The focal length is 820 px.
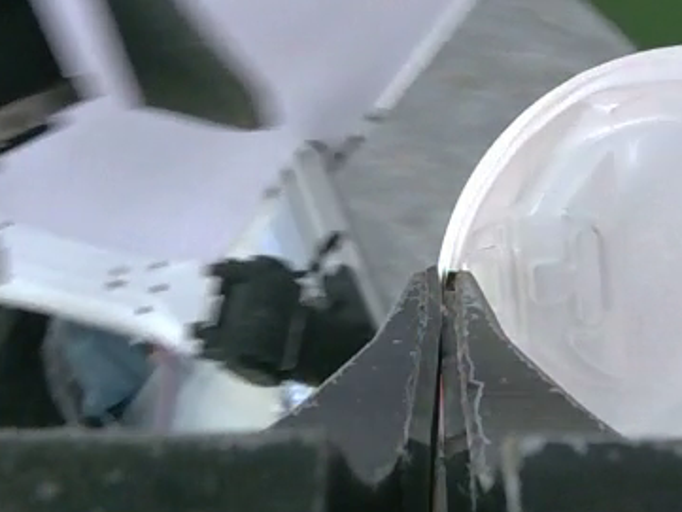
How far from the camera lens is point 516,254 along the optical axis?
15.5cm

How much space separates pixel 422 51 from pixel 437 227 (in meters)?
0.225

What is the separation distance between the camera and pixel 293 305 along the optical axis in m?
0.637

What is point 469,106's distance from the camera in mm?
717

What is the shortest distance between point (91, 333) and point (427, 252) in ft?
1.568

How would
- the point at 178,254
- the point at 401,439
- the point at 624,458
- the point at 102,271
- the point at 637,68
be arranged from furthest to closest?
the point at 178,254 > the point at 102,271 > the point at 637,68 > the point at 401,439 > the point at 624,458

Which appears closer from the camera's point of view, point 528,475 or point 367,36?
point 528,475

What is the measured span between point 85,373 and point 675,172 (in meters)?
0.918

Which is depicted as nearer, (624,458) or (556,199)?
(624,458)

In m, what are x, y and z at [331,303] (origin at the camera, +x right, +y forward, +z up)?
(-0.005, 0.735, -0.041)

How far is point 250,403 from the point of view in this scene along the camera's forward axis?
0.821 m

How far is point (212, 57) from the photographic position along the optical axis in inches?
9.99

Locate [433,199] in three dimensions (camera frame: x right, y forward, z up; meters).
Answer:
(0.083, 0.711, 0.050)

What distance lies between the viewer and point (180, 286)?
24.22 inches

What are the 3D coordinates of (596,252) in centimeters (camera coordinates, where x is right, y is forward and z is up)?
(5.1, 15.8, 0.1)

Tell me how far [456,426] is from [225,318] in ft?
1.772

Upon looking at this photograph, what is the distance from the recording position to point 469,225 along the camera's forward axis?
146 mm

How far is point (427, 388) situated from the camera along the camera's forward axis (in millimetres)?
92

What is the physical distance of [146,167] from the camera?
909 millimetres

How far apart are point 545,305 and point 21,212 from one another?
2.724 ft

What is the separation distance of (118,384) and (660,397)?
2.973 feet

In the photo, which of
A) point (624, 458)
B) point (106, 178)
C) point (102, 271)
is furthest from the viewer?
point (106, 178)

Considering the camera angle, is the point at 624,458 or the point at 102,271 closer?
the point at 624,458
